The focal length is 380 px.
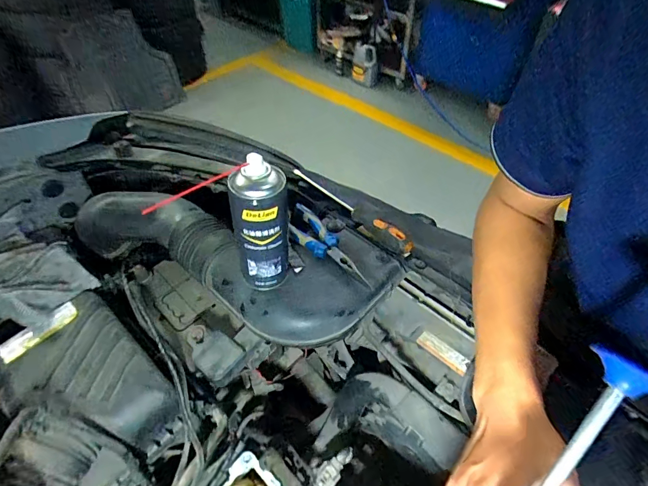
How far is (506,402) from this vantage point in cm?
32.2

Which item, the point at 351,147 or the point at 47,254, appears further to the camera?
the point at 351,147

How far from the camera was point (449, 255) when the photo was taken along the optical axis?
0.596 metres

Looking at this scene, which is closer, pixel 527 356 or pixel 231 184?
pixel 527 356

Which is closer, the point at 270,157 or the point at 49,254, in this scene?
the point at 49,254

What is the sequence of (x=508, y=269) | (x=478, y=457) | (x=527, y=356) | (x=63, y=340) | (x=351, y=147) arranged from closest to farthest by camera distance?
(x=478, y=457) → (x=527, y=356) → (x=508, y=269) → (x=63, y=340) → (x=351, y=147)

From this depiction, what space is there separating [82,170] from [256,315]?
1.402 feet

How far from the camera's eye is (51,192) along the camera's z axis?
0.645 m

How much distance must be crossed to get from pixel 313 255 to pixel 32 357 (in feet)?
1.307

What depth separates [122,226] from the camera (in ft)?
2.058

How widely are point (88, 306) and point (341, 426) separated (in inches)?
16.30

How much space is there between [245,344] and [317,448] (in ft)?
0.679

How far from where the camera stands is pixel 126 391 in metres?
0.472

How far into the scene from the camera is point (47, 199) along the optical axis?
0.645m

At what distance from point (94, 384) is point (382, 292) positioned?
0.392 metres

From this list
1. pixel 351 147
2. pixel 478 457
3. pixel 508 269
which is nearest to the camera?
pixel 478 457

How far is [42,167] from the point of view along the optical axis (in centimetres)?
62.7

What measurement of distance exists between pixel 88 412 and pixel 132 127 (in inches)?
18.59

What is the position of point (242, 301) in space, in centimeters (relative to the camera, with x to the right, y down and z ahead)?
(-11.0, 7.8, 50.8)

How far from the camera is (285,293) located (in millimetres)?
500

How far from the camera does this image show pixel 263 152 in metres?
0.736

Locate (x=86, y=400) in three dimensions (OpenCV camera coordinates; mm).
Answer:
(-290, 192, 460)

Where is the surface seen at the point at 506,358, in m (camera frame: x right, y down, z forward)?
(0.172, 0.108, 0.354)
